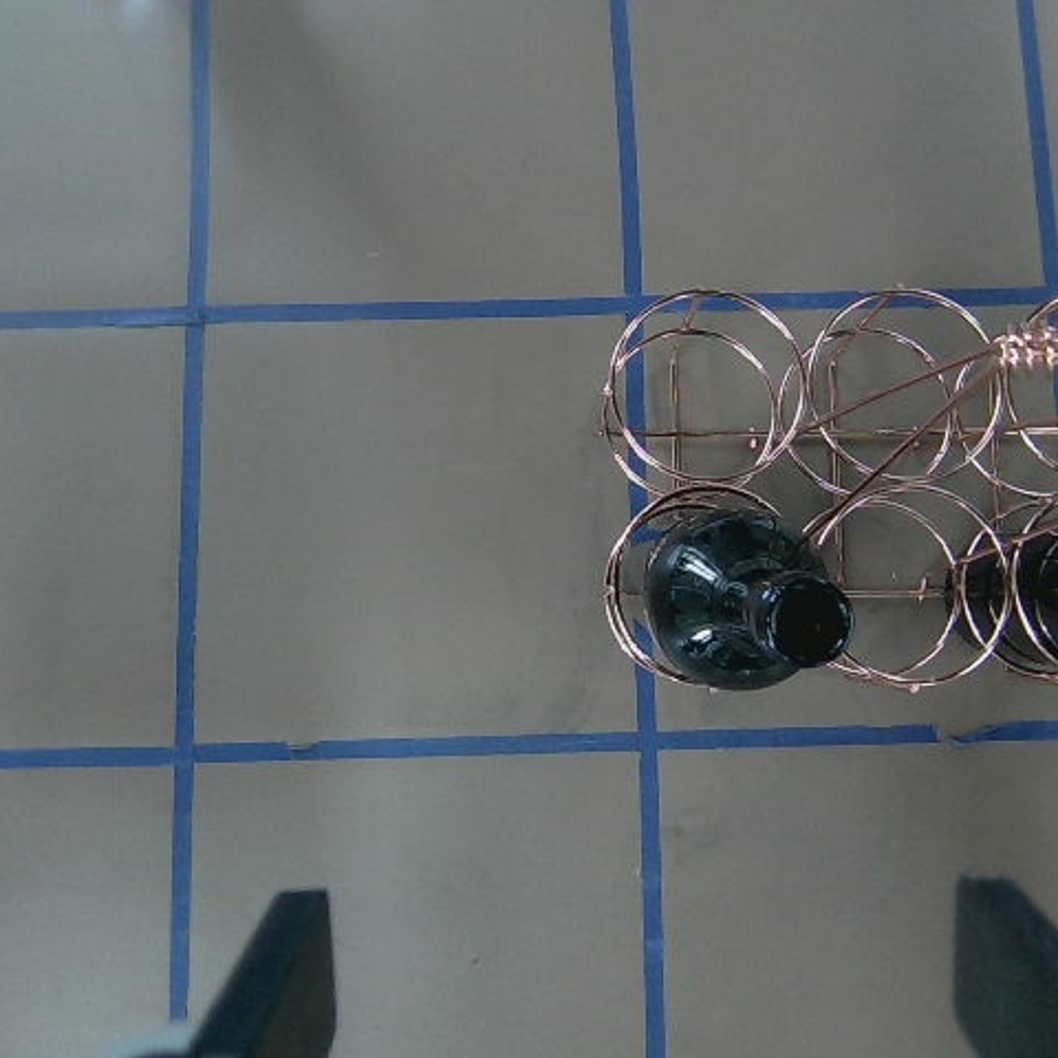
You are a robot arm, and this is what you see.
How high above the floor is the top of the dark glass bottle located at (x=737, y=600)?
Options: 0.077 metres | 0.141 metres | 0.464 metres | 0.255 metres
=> 0.255 metres
